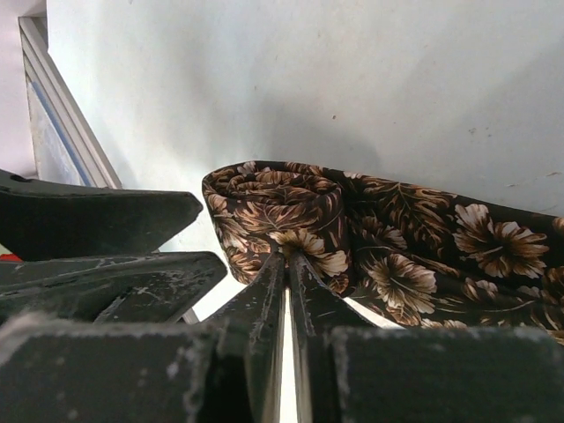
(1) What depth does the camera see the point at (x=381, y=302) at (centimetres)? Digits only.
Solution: 13.3
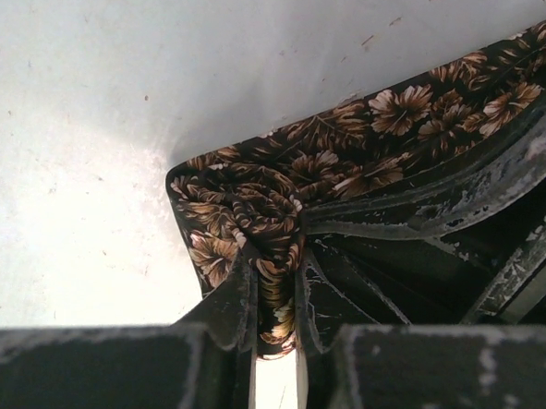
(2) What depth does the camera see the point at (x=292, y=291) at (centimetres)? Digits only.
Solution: 12.3
